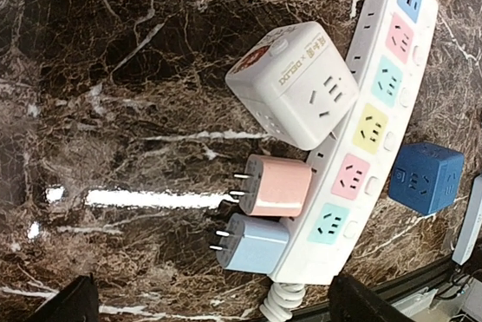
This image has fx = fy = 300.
If the robot finishes with the plug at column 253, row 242 and moves on to the cube at column 426, row 173, is its sideways motion in the image to the left or right? right
If you scatter-plot the objects' pixel coordinates on matplotlib's default y-up axes without inverting them, which of the cube at column 426, row 173 or the plug is plotted higher? the plug
In a NumPy image array indexed as img[row, col] with row 0 at the top, is the row index of the plug larger than that of the cube at column 426, row 173? yes
Suppose someone mistakenly exchanged the positions of the cube at column 426, row 173 and the plug. Would the plug end up on the left or right of the cube at column 426, row 173 from this camera's view? right
